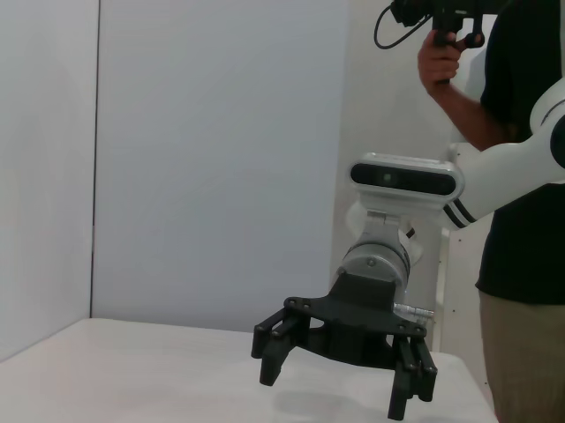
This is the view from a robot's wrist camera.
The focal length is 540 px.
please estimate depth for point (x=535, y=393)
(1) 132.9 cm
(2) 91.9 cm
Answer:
2
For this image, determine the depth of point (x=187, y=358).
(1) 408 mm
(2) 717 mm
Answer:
2
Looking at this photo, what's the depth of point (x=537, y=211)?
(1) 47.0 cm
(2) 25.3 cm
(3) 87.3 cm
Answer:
3
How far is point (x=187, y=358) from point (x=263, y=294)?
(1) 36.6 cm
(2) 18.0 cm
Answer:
2
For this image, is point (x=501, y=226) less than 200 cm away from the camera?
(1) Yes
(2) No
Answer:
1
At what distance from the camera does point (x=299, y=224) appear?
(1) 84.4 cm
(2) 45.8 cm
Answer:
1
